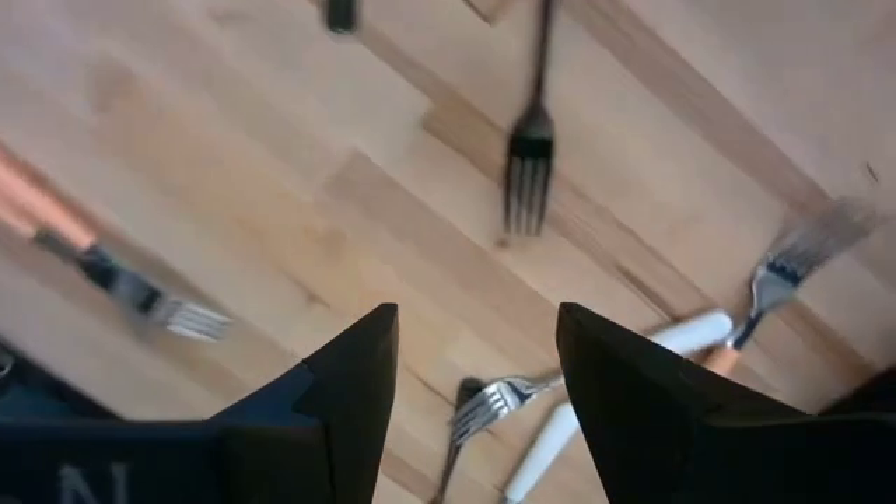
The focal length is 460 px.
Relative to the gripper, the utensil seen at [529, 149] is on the right.
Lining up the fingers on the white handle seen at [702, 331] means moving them 128 millimeters to the right and 72 millimeters down.
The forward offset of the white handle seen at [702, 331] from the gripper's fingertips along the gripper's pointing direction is 118 millimeters.
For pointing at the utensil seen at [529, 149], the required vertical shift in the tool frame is up.
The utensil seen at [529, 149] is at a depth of 224 millimeters.
